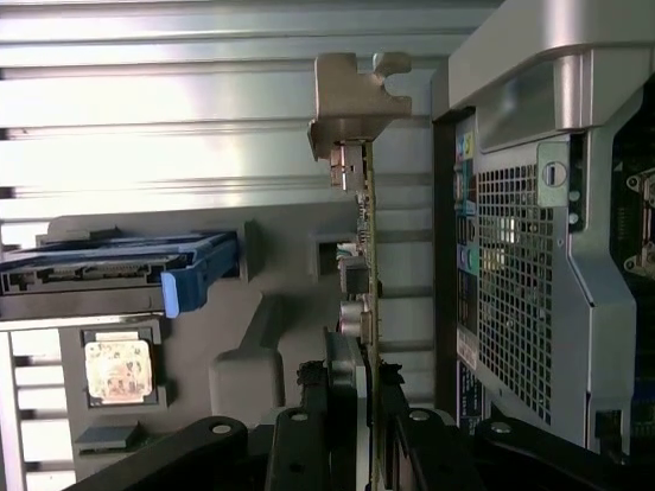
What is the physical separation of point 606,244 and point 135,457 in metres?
0.172

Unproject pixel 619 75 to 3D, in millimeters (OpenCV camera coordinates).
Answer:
(100, -58, 158)

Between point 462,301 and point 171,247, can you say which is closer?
point 171,247

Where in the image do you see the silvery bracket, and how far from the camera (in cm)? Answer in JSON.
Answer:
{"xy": [351, 100], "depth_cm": 12.6}

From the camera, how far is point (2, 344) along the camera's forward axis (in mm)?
329

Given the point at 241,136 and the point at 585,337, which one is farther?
the point at 241,136

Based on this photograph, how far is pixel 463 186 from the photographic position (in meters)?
0.294

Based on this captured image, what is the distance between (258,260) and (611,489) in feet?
0.841

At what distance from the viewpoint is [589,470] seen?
0.282ft

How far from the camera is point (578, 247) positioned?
17.6 cm

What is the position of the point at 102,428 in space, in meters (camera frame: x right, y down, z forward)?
(-0.158, 0.129, 0.325)

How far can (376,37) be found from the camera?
1.033 ft

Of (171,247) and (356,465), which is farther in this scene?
(171,247)

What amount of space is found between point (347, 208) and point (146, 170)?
14.1 cm

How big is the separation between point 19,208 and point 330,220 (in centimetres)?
21.6

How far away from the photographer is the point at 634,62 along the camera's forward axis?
15.7 centimetres

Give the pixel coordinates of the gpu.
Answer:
(360,250)

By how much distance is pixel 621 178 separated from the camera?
308 millimetres

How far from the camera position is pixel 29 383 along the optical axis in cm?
33.3
